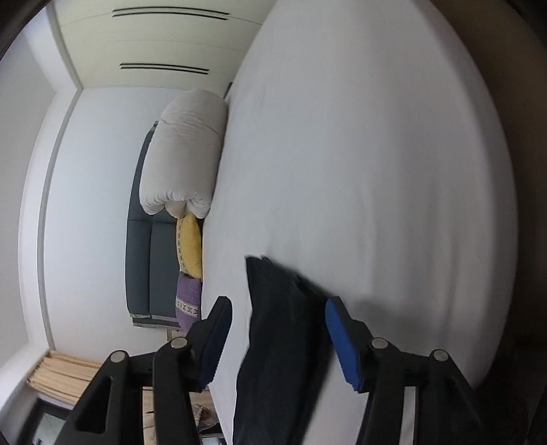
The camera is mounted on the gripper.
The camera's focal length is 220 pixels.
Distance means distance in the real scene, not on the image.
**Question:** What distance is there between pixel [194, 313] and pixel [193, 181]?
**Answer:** About 0.79 metres.

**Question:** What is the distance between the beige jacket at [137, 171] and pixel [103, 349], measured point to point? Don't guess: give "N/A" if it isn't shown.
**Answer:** N/A

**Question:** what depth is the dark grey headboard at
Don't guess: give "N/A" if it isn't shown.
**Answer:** Its depth is about 1.75 metres.

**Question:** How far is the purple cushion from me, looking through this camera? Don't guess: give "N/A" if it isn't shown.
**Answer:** Depth: 1.22 metres.

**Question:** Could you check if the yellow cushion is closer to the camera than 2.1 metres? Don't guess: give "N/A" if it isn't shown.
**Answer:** yes

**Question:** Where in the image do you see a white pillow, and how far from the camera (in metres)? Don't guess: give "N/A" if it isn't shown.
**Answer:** [186, 155], 0.91 metres

